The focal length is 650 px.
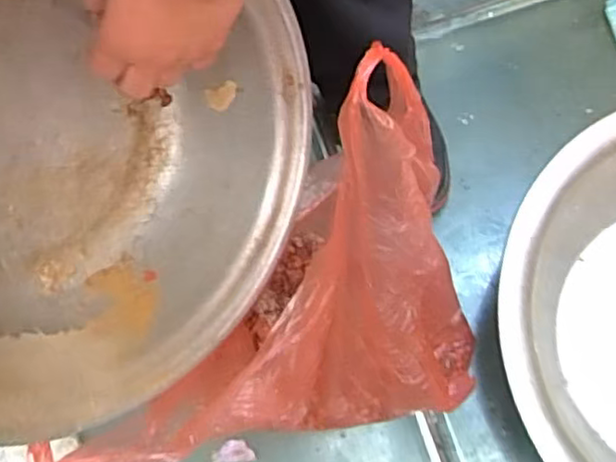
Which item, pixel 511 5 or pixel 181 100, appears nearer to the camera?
pixel 181 100

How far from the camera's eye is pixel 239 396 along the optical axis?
0.521 meters

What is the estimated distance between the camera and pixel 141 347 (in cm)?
54.4

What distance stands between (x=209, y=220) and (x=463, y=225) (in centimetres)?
32.2

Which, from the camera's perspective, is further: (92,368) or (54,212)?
(54,212)

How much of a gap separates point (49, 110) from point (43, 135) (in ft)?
0.066

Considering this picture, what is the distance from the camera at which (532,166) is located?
0.766 m

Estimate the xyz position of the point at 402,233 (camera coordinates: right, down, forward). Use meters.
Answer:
(0.074, 0.002, 0.495)

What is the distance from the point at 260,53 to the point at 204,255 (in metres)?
0.184

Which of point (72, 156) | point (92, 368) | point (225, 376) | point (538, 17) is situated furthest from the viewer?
point (538, 17)

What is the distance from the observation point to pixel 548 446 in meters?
0.553

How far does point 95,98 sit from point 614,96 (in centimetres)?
60.9

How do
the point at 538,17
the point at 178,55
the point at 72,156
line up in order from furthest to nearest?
the point at 538,17 > the point at 72,156 > the point at 178,55

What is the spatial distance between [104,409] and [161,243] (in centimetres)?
16.6

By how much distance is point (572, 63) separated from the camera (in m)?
0.814

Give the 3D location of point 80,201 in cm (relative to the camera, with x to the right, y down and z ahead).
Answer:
(-18.6, -2.7, 58.7)

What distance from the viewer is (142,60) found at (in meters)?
0.450

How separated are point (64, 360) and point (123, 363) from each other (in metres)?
0.040

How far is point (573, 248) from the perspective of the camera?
0.711 metres

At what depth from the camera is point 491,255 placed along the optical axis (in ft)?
2.470

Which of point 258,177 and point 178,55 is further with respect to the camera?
point 258,177

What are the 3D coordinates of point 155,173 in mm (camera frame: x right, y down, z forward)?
(-135, -54, 623)

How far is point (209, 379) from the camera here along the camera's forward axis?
63.2 centimetres
